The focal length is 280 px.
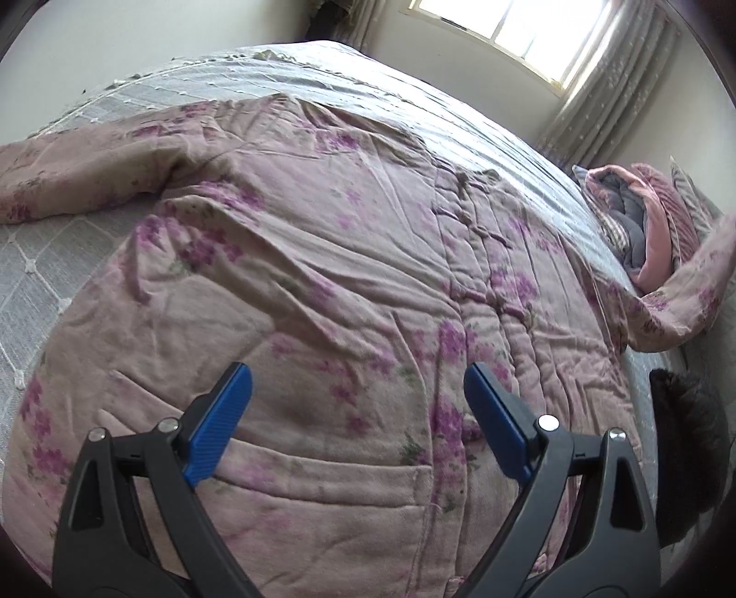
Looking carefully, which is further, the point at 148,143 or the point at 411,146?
the point at 411,146

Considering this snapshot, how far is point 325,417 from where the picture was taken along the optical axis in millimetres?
122

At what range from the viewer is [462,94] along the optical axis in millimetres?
1632

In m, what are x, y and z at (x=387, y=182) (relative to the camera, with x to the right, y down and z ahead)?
(0.029, -0.106, 0.259)

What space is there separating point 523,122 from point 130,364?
243.4 centimetres

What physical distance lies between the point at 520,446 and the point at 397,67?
7.699ft

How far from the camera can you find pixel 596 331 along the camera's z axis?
0.247m

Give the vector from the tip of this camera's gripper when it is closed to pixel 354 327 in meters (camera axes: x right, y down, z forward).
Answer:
(-0.001, -0.015, 0.022)

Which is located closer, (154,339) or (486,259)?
(154,339)

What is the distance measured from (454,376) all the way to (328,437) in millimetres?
83

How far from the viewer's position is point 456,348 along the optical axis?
0.559 feet

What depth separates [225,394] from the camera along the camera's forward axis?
0.083 m

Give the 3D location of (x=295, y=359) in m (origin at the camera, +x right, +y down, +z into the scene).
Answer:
(-0.030, 0.033, 0.132)

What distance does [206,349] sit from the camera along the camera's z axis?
120 millimetres

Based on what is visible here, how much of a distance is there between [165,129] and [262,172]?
136mm

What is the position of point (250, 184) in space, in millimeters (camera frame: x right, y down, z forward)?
(-77, -78, 185)

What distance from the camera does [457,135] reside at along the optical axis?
597 mm

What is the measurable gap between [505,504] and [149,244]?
26.5 cm

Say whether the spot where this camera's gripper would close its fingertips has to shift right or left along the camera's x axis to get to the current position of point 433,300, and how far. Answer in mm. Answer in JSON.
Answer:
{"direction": "right", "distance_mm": 52}

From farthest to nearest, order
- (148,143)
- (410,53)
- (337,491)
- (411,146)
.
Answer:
(410,53), (411,146), (148,143), (337,491)

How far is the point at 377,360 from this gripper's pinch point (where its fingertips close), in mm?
19

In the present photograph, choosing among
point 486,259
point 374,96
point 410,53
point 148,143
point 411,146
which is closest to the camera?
point 148,143

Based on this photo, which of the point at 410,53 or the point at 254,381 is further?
the point at 410,53

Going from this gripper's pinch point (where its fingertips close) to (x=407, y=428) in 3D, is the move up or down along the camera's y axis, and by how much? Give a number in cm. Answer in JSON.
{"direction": "down", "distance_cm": 3.4}

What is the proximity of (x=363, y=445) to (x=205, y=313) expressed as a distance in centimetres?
10.1

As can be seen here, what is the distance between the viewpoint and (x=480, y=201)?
318mm

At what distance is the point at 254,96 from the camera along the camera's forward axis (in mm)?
386
